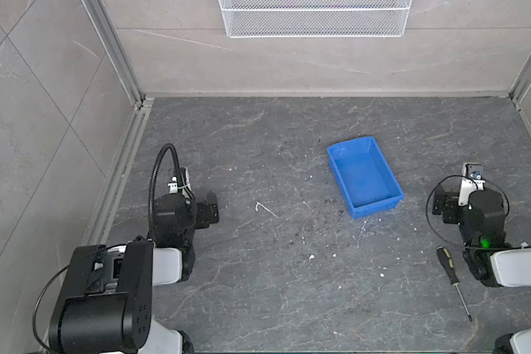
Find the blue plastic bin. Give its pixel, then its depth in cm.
(366, 179), 100.7 cm
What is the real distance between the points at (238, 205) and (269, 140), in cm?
21.9
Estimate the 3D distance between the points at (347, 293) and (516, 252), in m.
0.37
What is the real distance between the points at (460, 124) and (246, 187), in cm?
64.3
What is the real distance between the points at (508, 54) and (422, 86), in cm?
25.8
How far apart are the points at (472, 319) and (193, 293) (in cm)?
58.8
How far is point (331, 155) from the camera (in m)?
1.02
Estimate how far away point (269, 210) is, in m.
0.98
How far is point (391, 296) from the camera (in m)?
0.85
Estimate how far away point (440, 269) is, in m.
0.89
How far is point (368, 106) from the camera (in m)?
1.21
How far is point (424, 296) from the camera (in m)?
0.86
